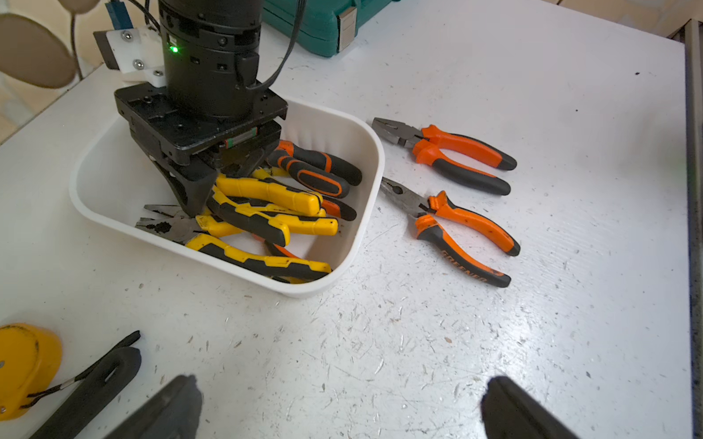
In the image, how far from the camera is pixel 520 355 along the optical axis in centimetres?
25.7

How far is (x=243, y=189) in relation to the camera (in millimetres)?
264

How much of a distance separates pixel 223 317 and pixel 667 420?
0.368 metres

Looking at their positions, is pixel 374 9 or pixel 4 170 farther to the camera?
pixel 374 9

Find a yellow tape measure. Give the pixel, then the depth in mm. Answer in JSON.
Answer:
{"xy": [1, 373], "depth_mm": 210}

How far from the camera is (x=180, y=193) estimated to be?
22.4 centimetres

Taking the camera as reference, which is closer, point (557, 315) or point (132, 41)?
point (132, 41)

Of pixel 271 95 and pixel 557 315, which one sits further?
pixel 557 315

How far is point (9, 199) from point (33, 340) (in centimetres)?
16.4

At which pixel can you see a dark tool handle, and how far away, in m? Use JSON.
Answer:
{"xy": [69, 414], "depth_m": 0.208}

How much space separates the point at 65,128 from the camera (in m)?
0.333

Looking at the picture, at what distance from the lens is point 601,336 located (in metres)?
0.267

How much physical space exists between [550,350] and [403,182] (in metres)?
0.195

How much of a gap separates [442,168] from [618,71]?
31.9 cm

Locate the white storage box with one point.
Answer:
(314, 287)

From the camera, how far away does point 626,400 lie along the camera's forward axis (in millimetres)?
246

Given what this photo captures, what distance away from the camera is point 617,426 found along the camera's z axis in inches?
9.38

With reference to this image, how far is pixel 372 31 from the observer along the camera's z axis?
17.06 inches

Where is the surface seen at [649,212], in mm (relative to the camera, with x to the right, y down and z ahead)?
(316, -6, 324)

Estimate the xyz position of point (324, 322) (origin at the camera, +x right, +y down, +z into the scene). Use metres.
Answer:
(-0.024, 0.084, 0.259)
